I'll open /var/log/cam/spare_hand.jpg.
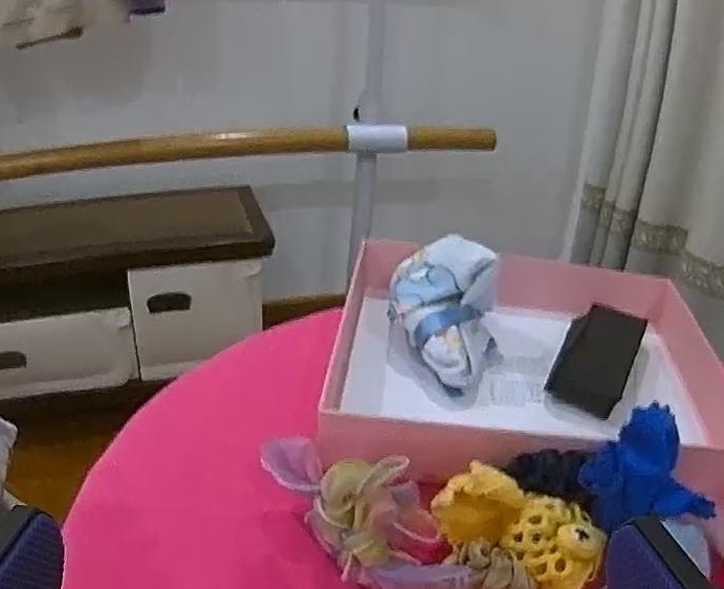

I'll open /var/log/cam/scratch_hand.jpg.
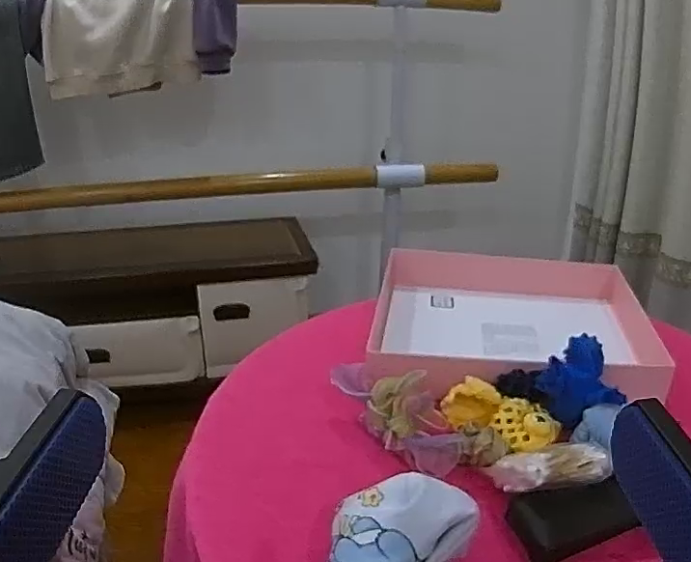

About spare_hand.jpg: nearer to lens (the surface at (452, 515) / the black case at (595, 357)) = The surface at (452, 515)
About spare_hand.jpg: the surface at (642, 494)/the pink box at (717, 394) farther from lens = The pink box at (717, 394)
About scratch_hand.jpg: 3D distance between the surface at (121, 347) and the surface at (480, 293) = 125.1 centimeters
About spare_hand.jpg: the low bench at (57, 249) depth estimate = 127.5 centimeters
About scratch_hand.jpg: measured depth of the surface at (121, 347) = 170.4 centimeters
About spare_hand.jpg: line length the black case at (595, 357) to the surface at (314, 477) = 23.4 centimeters
